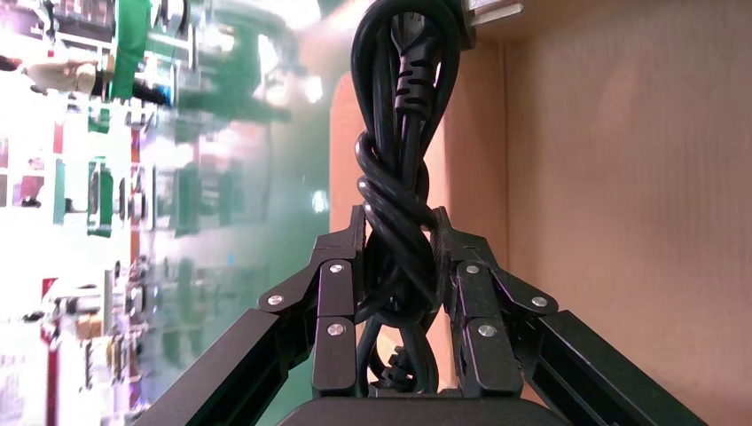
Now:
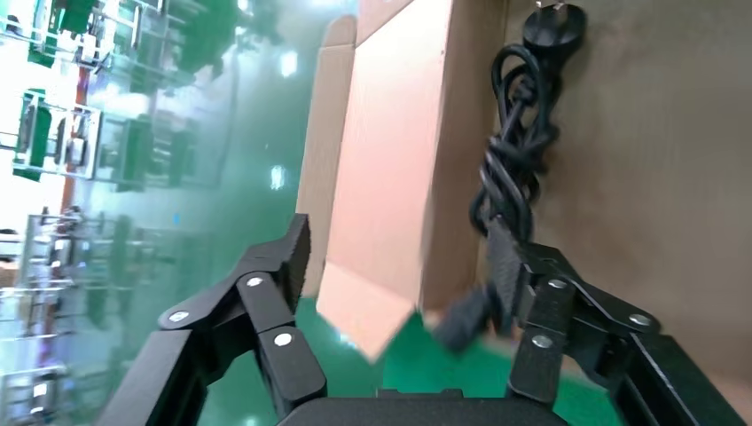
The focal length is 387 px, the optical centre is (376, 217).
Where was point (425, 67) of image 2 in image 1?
hidden
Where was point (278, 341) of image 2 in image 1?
on the gripper
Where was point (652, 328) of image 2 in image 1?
on the gripper
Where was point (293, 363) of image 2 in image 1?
on the gripper
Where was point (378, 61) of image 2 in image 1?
hidden
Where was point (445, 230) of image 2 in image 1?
hidden
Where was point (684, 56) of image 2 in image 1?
[733, 62]
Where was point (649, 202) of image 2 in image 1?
[721, 238]
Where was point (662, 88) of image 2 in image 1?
[712, 102]
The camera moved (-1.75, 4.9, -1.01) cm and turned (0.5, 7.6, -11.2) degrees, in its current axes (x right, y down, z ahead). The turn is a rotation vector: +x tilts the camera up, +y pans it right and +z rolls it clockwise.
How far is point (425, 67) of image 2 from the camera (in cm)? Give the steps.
Same point in image 1: hidden, so can't triangulate
Estimated depth: about 33.1 cm
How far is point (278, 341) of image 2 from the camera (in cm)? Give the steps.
Same point in image 1: it moves with the camera, so can't triangulate
Estimated depth: about 9.0 cm
